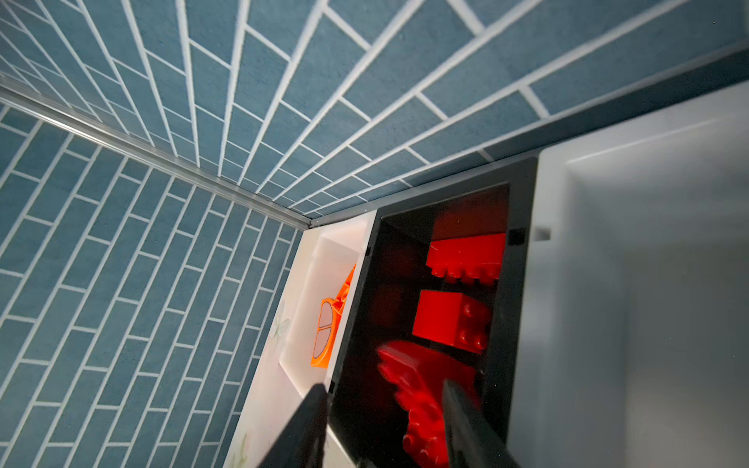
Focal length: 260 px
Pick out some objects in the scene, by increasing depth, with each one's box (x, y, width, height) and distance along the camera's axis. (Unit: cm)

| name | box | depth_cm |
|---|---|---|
| white plastic bin | [508, 83, 241, 385] | 12.1 |
| red toy brick | [412, 291, 79, 63] | 16.9 |
| red toy brick | [426, 233, 79, 52] | 17.9 |
| black plastic bin | [329, 157, 208, 310] | 18.1 |
| orange scissors | [311, 264, 45, 104] | 26.5 |
| white plastic bin | [280, 212, 95, 184] | 30.4 |

